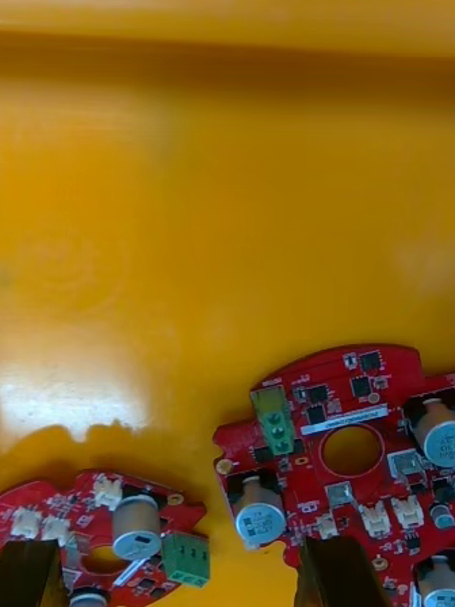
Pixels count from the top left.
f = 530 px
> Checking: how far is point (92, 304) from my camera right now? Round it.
I'd say 6in.
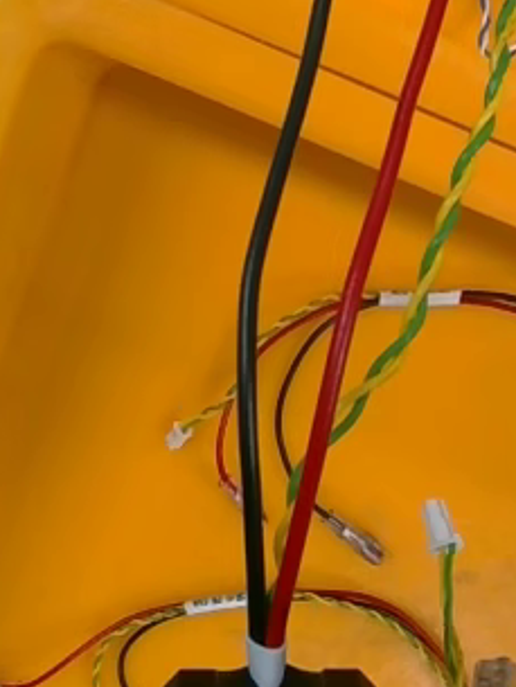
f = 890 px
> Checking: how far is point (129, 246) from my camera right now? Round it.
I'd say 10in.
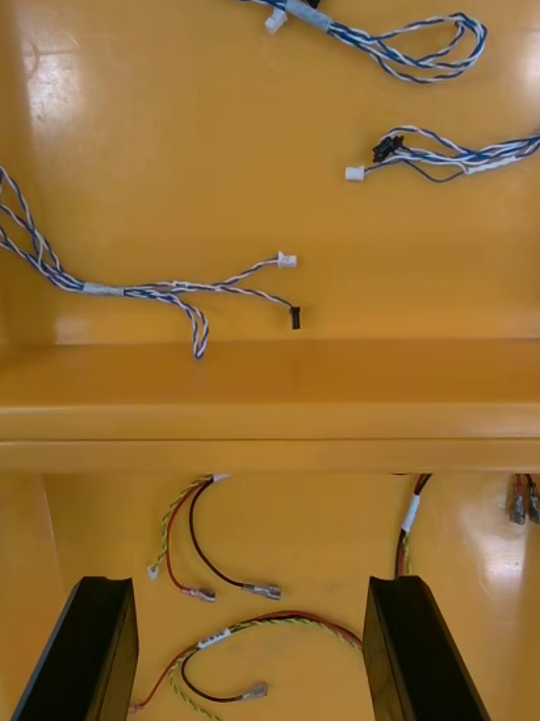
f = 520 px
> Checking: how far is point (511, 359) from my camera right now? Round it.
I'd say 9in.
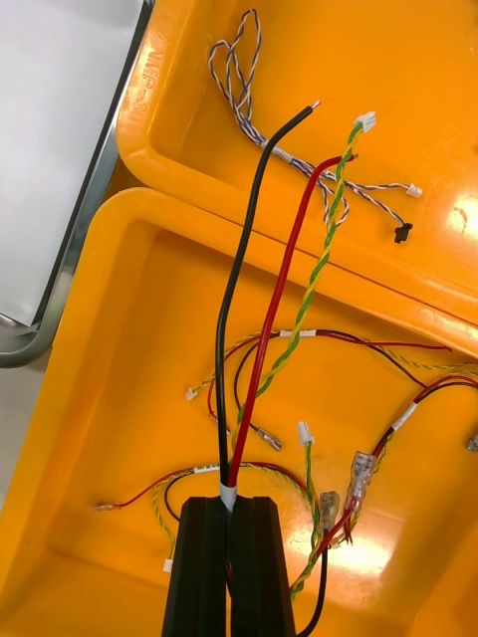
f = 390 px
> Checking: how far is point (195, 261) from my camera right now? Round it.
I'd say 10in.
